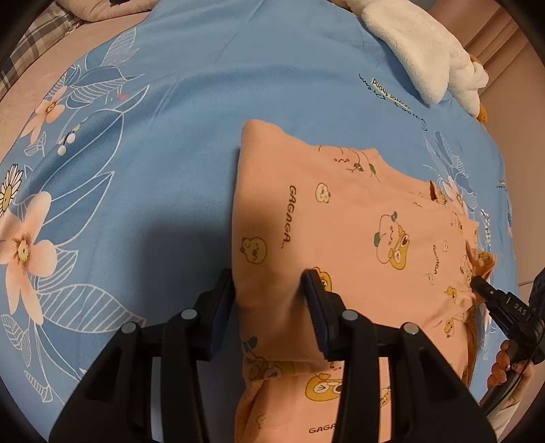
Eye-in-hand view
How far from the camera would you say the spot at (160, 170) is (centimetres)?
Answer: The depth is 12.5 cm.
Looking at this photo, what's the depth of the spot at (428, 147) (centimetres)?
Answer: Estimated at 25.7 cm.
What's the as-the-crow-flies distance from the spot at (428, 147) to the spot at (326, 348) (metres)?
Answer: Close to 0.347 m.
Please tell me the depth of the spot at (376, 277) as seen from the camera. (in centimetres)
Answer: I'd say 13.5 cm.
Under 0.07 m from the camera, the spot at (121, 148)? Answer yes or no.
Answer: No.
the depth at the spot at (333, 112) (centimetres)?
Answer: Close to 19.5 cm.
